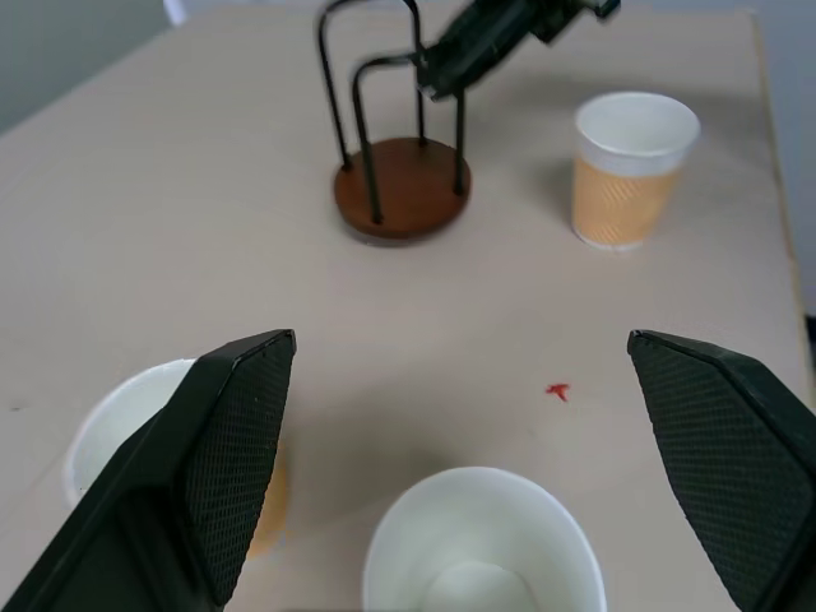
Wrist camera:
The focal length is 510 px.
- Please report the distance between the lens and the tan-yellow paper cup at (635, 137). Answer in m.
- Roughly 0.320m from the viewpoint.
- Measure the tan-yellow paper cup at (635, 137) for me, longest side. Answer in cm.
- 10.0cm end to end.
